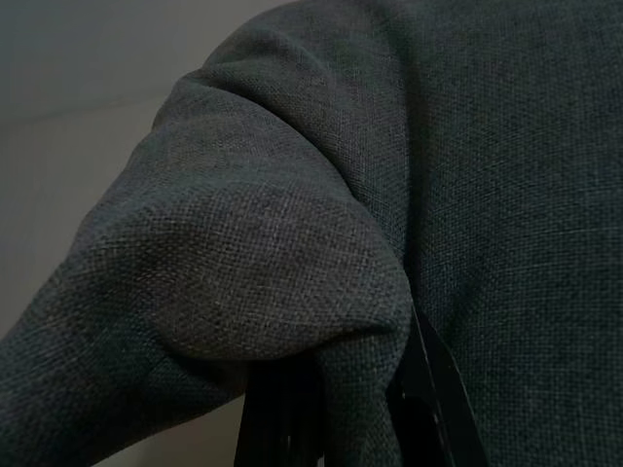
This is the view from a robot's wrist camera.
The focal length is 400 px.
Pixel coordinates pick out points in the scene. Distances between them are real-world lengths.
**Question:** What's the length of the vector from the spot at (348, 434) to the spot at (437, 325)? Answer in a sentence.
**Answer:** That's roughly 3.1 cm.

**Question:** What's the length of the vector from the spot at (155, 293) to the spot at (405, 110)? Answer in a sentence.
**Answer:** That's roughly 7.7 cm.

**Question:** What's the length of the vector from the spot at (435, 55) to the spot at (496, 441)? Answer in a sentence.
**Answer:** That's roughly 8.8 cm.

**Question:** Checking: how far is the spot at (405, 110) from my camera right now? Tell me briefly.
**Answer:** 10.5 cm, roughly.

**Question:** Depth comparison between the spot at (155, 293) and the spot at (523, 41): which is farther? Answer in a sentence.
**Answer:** The spot at (523, 41) is more distant.

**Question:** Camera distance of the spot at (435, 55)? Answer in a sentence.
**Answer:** The camera is 10.3 cm from the spot at (435, 55).

